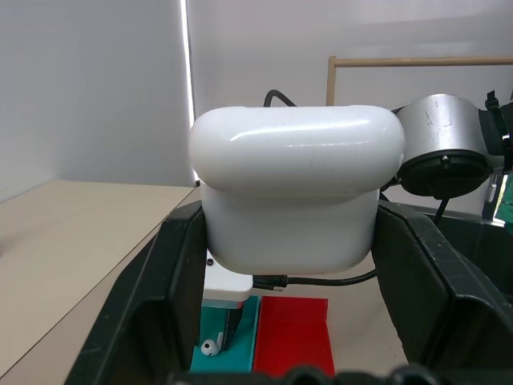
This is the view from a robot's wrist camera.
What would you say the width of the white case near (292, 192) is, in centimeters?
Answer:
4.6 cm.
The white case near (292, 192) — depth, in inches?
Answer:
3.1 in.
